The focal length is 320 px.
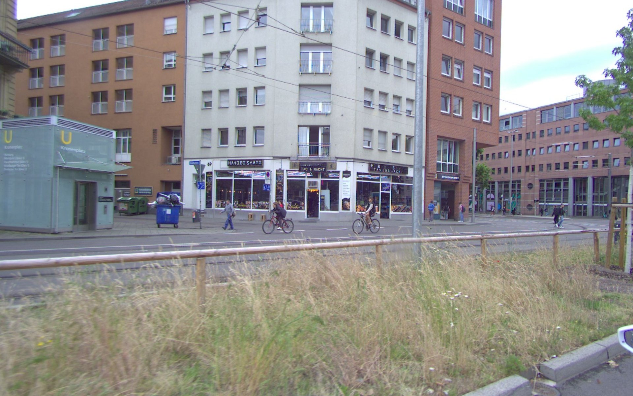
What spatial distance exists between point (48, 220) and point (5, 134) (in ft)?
12.9

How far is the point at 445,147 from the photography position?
30434 mm

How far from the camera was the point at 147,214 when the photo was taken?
2521 centimetres

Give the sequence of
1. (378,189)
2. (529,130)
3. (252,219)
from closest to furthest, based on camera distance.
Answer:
(252,219) < (378,189) < (529,130)

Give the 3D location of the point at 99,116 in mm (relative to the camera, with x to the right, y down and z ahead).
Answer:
(-19911, -7303, 29489)

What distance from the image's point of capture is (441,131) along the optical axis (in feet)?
95.1

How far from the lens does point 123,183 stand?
33207 mm

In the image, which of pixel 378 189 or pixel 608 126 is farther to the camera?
pixel 378 189

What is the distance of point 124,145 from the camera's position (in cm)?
2895

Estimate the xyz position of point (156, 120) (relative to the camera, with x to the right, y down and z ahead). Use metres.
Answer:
(-13.92, -6.56, 27.77)

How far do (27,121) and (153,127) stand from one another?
15314 millimetres

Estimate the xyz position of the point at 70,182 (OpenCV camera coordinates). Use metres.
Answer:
(-10.37, -0.72, 13.53)

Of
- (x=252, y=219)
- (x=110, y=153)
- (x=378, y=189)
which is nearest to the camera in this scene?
(x=110, y=153)

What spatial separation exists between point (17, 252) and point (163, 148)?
861 inches

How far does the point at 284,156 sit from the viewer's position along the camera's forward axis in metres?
24.3

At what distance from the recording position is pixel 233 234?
44.0 ft

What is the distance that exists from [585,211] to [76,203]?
70525 millimetres

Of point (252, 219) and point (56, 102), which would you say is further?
point (56, 102)

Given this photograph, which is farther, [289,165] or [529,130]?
[529,130]

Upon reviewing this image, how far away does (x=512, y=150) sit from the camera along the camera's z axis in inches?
2643

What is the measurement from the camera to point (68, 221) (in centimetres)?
1359

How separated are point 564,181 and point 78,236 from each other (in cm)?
7195

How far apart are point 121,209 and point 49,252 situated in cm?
2067
